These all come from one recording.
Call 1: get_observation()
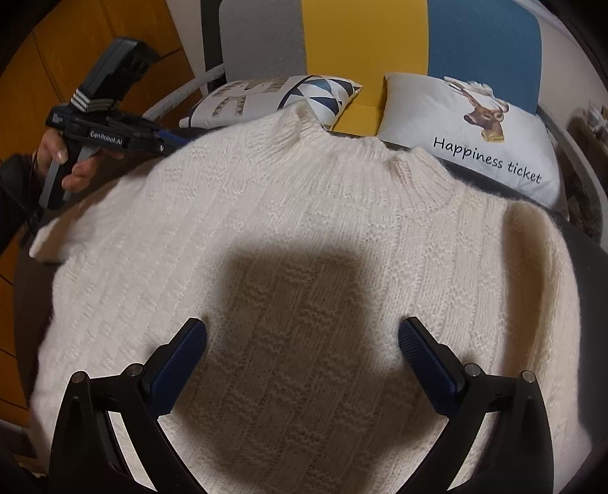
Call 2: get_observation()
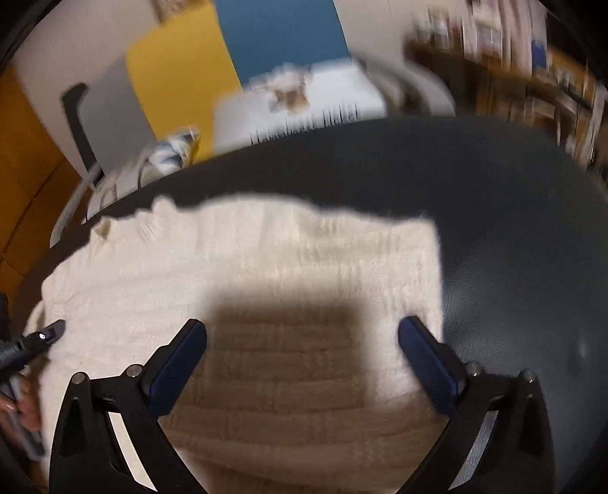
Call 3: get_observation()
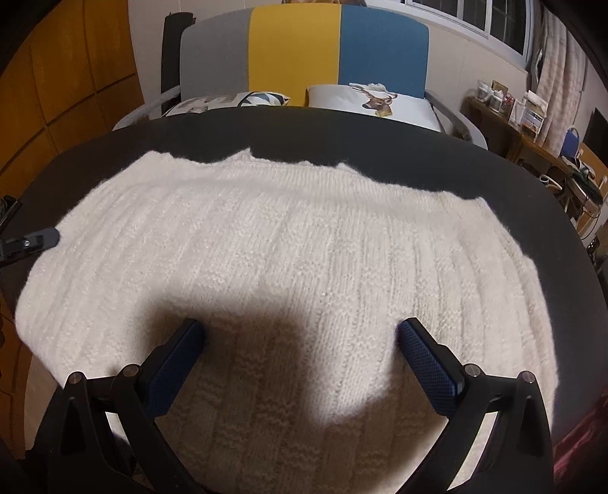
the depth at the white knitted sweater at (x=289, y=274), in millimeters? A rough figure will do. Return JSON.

{"estimate_mm": 121}

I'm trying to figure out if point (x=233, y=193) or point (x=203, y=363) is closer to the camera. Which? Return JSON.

{"estimate": "point (x=203, y=363)"}

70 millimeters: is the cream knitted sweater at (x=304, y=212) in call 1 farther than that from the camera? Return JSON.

{"estimate": true}

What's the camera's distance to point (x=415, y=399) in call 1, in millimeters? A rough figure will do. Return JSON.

{"estimate_mm": 82}

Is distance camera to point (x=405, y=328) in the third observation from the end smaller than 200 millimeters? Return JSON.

{"estimate": true}

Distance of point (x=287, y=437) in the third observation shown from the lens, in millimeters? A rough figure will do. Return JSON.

{"estimate_mm": 78}

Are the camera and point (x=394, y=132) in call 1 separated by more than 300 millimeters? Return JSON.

{"estimate": true}

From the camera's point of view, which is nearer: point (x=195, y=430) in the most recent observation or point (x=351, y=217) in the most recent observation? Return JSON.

{"estimate": "point (x=195, y=430) in the most recent observation"}

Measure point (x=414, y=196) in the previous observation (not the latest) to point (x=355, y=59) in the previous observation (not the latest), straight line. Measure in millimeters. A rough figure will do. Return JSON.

{"estimate_mm": 768}

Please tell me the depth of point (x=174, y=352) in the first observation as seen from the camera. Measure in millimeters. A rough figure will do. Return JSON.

{"estimate_mm": 73}

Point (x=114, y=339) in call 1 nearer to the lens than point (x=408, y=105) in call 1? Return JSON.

{"estimate": true}

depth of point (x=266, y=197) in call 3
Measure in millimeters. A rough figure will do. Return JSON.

{"estimate_mm": 163}

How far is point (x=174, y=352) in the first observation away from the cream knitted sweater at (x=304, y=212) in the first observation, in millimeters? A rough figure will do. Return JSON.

{"estimate_mm": 109}

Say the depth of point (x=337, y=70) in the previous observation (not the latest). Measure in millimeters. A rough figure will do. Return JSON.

{"estimate_mm": 571}

